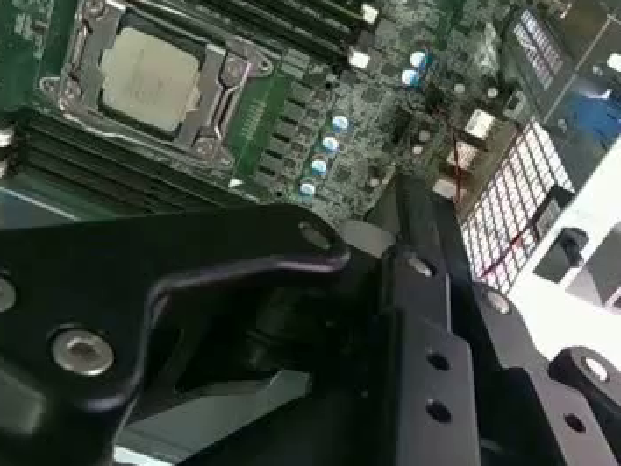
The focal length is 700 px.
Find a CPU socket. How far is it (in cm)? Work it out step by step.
Position in the image: (155, 76)
Edges: (68, 40), (236, 107)
Span in the image = √((236 - 68)² + (107 - 40)²) = 181 px
Physical span ≈ 8.4 cm
Distance from the camera = focal length × physical span / span in the image = 700 × 8.4 / 181 = 32.5 cm
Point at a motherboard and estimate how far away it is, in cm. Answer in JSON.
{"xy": [120, 27], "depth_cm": 32.4}
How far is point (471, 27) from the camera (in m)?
0.324
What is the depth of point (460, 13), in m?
0.321
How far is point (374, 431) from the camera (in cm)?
8.1
